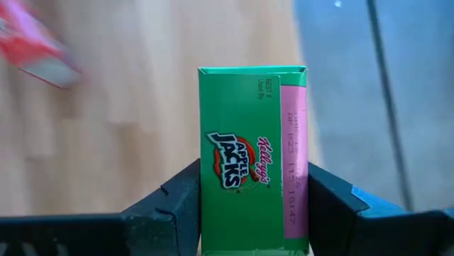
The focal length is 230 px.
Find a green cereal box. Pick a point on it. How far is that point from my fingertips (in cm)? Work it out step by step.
Where the fingertips would meet: at (253, 166), depth ~ 10.9 cm
Green cereal box: at (252, 96), depth ~ 8.1 cm
Ahead = object depth - fingertip depth = 8.1 - 10.9 = -2.8 cm
Right of the fingertips ~ -0.3 cm
Down from the fingertips ~ -2.9 cm
Total distance = sqrt(ahead**2 + right**2 + down**2) = sqrt((-2.8)**2 + (-0.3)**2 + (-2.9)**2) = 4.0 cm
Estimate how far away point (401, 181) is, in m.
1.64
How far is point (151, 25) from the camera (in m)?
0.40
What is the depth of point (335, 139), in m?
1.50
